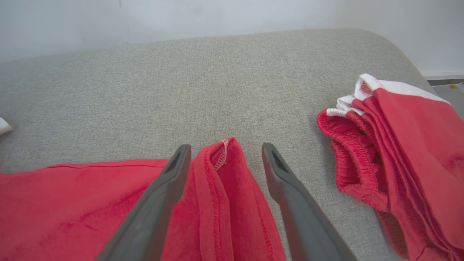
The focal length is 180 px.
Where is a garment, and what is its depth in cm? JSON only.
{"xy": [393, 126], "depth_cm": 13.2}
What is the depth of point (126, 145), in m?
0.17
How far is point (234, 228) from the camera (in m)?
0.14
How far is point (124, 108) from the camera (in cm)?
19.5
